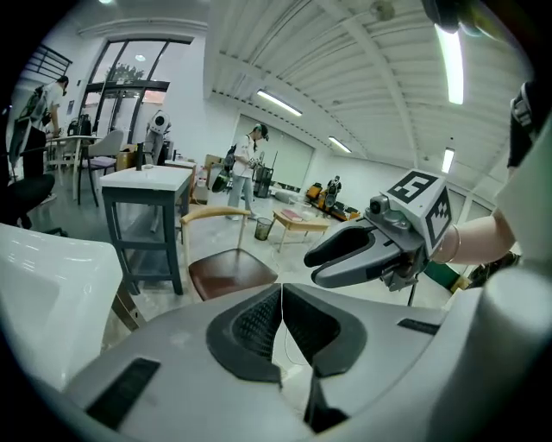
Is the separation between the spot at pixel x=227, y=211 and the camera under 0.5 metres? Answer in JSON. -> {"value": false}
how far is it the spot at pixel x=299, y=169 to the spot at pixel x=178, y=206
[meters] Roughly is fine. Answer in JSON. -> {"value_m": 5.3}
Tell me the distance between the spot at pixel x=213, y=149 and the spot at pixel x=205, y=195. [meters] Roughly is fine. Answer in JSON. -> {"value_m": 1.9}
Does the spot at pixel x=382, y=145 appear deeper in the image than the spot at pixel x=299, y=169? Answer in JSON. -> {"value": false}
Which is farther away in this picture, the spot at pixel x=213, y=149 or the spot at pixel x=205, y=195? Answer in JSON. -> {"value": "spot at pixel x=213, y=149"}
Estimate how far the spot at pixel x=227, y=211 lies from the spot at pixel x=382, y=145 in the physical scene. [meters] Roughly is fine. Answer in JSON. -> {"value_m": 4.8}
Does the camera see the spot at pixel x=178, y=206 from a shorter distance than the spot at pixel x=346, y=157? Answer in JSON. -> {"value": true}
